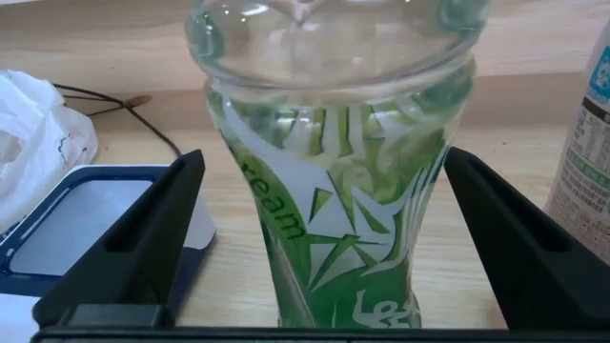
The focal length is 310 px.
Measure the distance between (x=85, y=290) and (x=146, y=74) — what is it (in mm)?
551

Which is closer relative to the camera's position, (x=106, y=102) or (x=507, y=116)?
(x=507, y=116)

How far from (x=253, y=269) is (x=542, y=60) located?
1.393 ft

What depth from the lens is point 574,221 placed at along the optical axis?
0.109m

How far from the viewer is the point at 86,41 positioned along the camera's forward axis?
508 millimetres

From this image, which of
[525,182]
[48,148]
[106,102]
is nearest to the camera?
[525,182]

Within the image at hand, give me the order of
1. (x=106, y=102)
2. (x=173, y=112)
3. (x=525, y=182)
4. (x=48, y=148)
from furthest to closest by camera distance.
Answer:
(x=106, y=102)
(x=173, y=112)
(x=48, y=148)
(x=525, y=182)

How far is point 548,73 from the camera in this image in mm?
388

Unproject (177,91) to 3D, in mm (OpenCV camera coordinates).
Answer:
(-214, -136, 524)

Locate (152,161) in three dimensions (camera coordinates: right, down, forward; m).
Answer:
(-0.176, -0.013, 0.358)

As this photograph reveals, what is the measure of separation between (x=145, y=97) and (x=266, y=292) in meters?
0.452

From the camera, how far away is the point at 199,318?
0.199 metres

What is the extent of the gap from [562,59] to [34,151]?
0.596 metres

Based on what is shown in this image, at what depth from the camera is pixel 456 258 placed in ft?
0.692

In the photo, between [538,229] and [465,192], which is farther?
[465,192]

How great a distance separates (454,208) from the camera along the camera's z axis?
0.808 ft

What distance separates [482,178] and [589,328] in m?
0.050

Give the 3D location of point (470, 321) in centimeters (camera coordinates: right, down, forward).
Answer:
(9.6, 8.6, 17.9)

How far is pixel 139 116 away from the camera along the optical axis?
46.0 cm

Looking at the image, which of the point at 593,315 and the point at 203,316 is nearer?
the point at 593,315

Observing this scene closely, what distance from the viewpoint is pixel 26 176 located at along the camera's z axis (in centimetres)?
28.0

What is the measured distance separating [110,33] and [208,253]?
0.450 metres

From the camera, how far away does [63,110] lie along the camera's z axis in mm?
348
